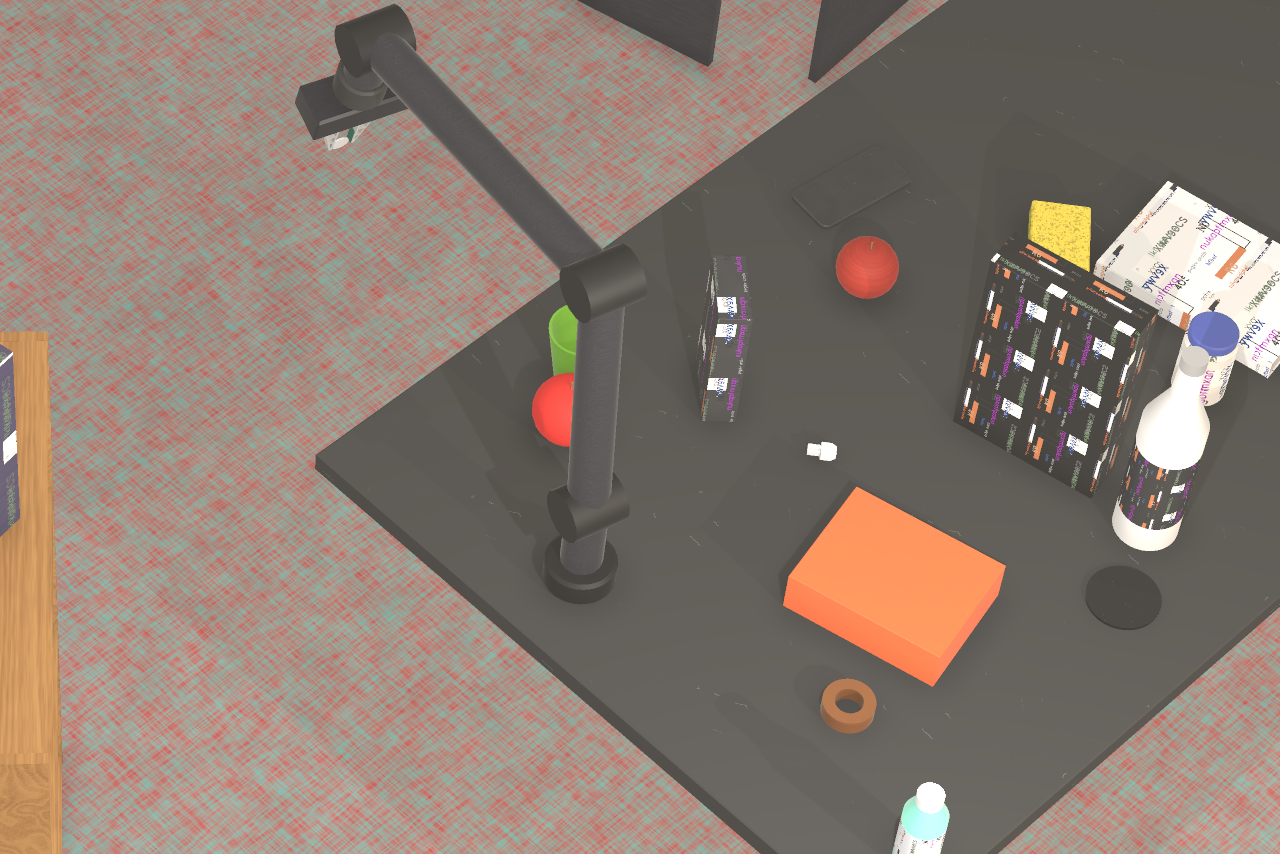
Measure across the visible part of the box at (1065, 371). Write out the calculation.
Real size ≈ 19.5 cm
Edge pixels: (976, 323), (1130, 407)
Size in the image = √((1130 - 976)² + (407 - 323)²) = 175 px
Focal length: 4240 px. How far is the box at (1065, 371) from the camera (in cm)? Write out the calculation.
Depth = focal length × real size / size in the image = 4240 × 19.5 / 175 = 472.5 cm
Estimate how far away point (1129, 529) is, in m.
4.766
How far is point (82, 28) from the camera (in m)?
6.367
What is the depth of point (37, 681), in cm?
458.2
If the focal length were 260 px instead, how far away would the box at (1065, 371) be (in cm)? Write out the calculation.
Depth = focal length × real size / size in the image = 260 × 19.5 / 175 = 29.0 cm
